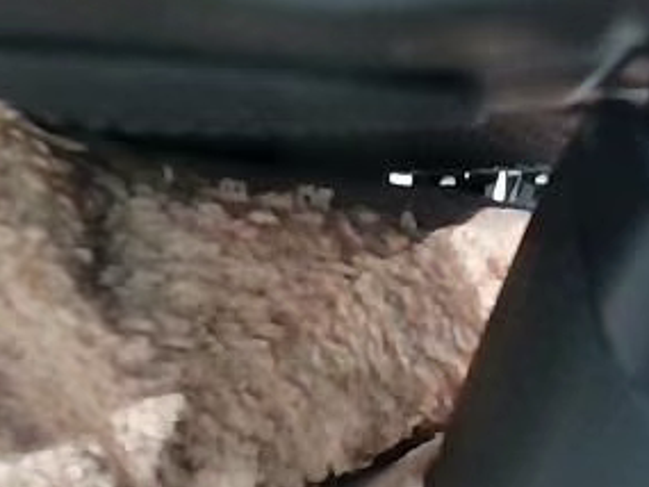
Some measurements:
The point at x=426, y=210 is less than 0.2m from camera, true?
yes
Depth estimate for the point at x=515, y=105, please. Report lengths in metres. Digits only.
0.065
Please verify whether the lens is less than 0.048m from the point at x=226, y=328.
no
Estimate depth: the point at x=326, y=460. Report lengths in metres. Digits only.
0.083
How far is the point at x=356, y=433 from the point at x=426, y=210 (metres)? Digits only.
0.029
